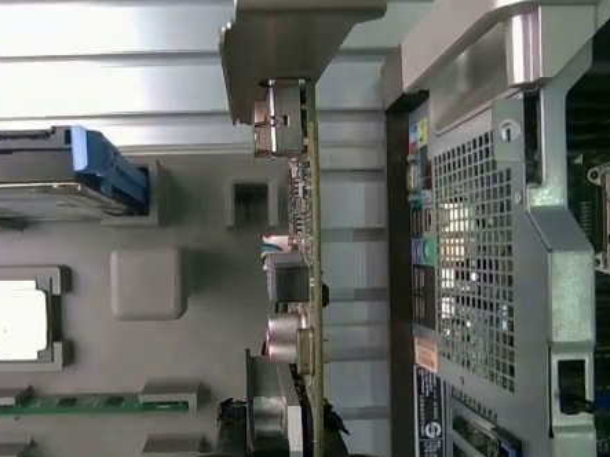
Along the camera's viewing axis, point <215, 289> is 0.350m out.
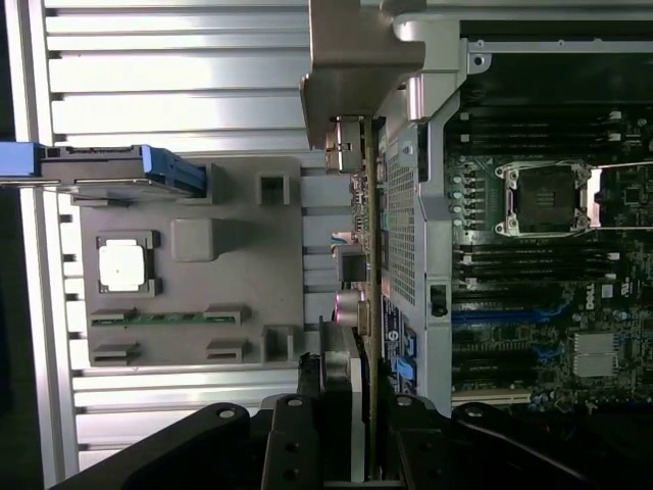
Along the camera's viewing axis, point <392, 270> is 0.349m out.
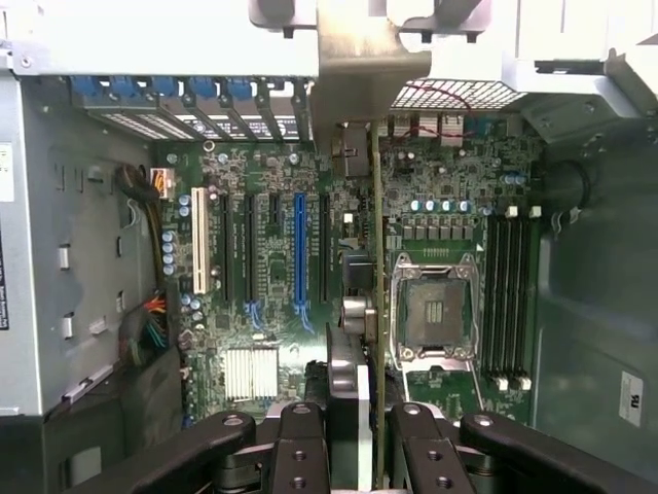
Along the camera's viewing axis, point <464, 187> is 0.345m out.
